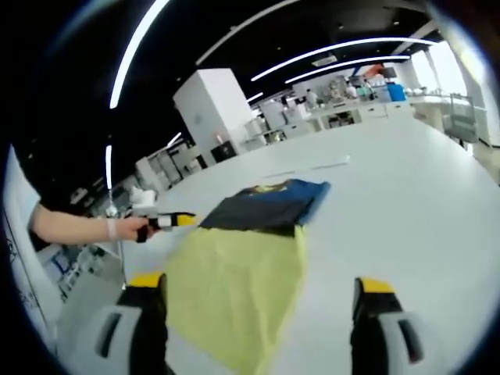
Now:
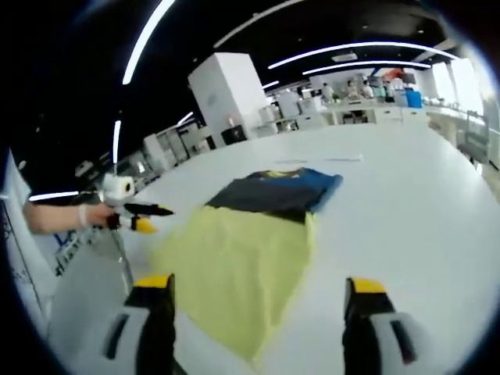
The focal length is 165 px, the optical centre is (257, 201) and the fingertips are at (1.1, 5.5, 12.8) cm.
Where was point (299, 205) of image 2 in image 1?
[287, 220]
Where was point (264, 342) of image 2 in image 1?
[262, 362]
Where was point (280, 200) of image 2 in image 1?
[269, 215]
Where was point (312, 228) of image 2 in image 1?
[301, 241]
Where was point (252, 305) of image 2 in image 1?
[249, 326]
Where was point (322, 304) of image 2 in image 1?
[321, 314]
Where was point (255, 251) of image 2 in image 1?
[248, 270]
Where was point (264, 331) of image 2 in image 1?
[262, 351]
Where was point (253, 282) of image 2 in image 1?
[249, 303]
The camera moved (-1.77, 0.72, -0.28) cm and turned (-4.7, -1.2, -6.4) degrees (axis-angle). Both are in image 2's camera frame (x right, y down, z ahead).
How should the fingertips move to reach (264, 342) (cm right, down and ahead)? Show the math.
Same point in image 1: (262, 362)
Lens distortion: too large to triangulate
Estimated depth ~ 12.7 cm
Right of the camera ~ 0.7 cm
Down from the camera ~ 15.0 cm
From the fingertips = (right, down, depth) - fingertips = (0.7, 15.0, 12.7) - (1.1, 5.5, 12.8) = (-0.4, 9.5, -0.1) cm
Would the fingertips close on that exact spot? no
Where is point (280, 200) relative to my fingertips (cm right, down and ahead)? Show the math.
Same point in image 1: (269, 215)
Lens distortion: small
Corrected for the turn = (269, 215) rotated by (4.7, 1.2, 6.4) degrees = (272, 203)
Parallax in x = 272 - 280 = -8 px, too small to triangulate
Estimated depth ~ 35.1 cm
Right of the camera = (x - centre x) * depth / focal length = (280 - 257) * 35.1 / 165 = 4.9 cm
Down from the camera = (y - centre y) * depth / focal length = (200 - 201) * 35.1 / 165 = -0.2 cm
From the fingertips = (right, down, depth) - fingertips = (4.9, -0.2, 35.1) - (1.1, 5.5, 12.8) = (3.8, -5.7, 22.3) cm
Would the fingertips close on that exact spot? no
